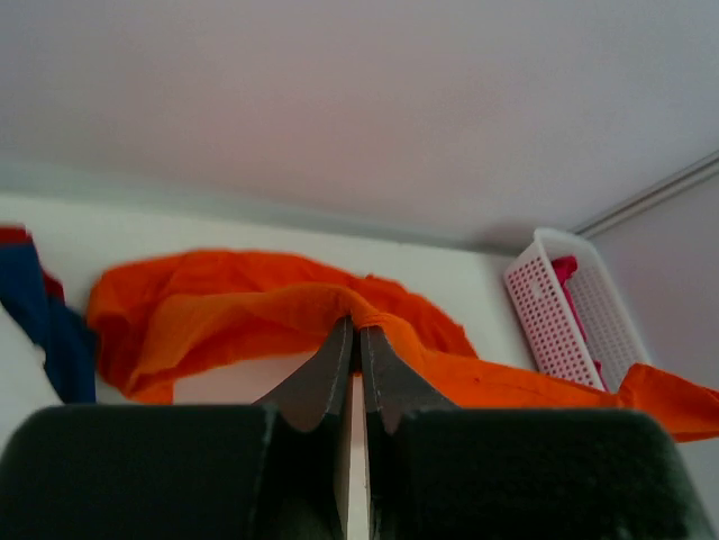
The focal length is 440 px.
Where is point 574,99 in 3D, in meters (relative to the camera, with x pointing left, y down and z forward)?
(-0.260, -0.201, 0.481)

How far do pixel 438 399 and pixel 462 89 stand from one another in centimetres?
41.6

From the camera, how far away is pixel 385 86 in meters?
0.399

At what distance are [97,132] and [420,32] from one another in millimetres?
286

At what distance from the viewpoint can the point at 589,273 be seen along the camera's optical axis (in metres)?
0.895

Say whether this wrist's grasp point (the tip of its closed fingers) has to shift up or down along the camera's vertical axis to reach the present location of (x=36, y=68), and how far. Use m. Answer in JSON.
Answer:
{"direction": "up", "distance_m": 0.167}

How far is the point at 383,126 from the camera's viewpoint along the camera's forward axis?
451mm

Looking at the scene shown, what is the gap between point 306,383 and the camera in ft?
0.292

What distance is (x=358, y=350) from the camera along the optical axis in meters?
0.118

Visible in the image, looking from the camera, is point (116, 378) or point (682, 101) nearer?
point (116, 378)

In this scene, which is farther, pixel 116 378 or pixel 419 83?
pixel 419 83

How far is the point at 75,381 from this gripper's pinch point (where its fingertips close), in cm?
25.4

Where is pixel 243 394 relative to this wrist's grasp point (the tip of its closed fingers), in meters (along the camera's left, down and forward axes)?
(0.096, 0.094, 0.269)

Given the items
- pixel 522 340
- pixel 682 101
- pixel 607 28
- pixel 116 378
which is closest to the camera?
pixel 116 378

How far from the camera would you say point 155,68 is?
0.333 metres

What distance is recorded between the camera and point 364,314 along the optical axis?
0.453 ft

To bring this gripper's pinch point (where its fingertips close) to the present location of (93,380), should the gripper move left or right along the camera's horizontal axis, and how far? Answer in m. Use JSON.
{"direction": "left", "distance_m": 0.183}

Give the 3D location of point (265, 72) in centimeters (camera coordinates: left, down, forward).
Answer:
(6.5, -16.9, 35.8)

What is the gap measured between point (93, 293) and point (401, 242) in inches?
17.32

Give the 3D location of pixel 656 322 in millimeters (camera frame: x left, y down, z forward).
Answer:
(-594, 84, 806)

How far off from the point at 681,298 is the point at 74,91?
3.130ft

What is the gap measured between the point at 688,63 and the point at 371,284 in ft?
1.445

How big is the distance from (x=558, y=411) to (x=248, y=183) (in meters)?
0.491

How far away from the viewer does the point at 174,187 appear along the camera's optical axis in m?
0.469

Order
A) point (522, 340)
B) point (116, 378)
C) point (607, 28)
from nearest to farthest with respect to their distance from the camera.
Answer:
point (116, 378) → point (607, 28) → point (522, 340)

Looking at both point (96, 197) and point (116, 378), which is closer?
point (116, 378)

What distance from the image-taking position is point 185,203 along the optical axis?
1.603 ft
